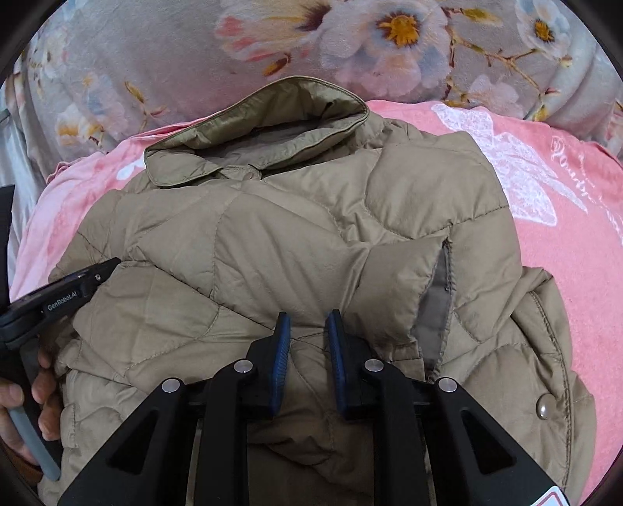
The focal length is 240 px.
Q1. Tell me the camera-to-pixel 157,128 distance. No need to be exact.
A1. around 0.38 meters

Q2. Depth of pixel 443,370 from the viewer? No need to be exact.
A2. around 0.08 meters

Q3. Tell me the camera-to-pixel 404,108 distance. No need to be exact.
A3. around 0.31 meters

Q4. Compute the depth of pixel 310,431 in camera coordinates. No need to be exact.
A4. around 0.07 meters

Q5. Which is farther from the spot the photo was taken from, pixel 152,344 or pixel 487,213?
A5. pixel 487,213

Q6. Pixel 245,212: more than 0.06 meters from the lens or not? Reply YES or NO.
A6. YES

